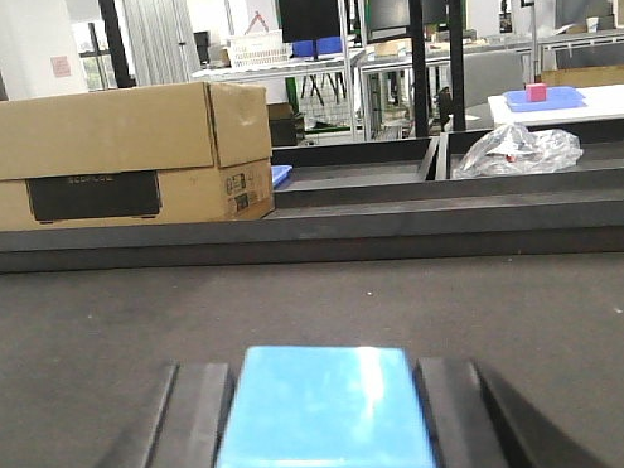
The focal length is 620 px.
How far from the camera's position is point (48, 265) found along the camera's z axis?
109.2 centimetres

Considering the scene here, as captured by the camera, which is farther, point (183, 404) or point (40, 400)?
point (40, 400)

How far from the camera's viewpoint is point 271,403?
0.096m

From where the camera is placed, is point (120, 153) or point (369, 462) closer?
point (369, 462)

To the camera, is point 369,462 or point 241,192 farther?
point 241,192

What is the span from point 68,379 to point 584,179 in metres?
0.860

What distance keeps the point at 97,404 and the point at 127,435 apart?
0.642 m

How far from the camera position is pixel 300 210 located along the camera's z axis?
47.53 inches

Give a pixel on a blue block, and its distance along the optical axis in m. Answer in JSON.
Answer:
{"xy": [327, 428], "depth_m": 0.090}

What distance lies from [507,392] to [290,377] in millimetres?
35

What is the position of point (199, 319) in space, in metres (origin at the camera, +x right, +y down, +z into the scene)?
(-0.150, 0.115, 0.843)

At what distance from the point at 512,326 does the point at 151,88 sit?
605 millimetres

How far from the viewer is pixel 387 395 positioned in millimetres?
98

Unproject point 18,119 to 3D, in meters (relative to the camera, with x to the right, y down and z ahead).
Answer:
(-0.478, -0.187, 1.039)

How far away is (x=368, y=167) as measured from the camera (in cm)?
169.5

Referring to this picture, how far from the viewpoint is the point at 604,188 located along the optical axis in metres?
1.064

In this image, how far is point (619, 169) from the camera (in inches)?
41.73

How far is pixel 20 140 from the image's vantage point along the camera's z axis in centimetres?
104.7
